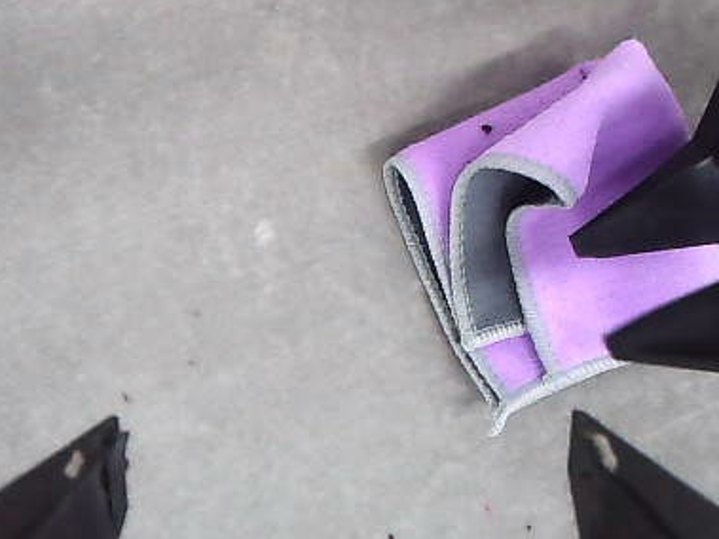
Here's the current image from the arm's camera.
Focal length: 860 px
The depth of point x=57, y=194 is 34cm.
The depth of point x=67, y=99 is 35cm.
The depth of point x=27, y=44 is 34cm.
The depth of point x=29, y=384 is 34cm.
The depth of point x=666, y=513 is 10cm.
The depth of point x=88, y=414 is 34cm.
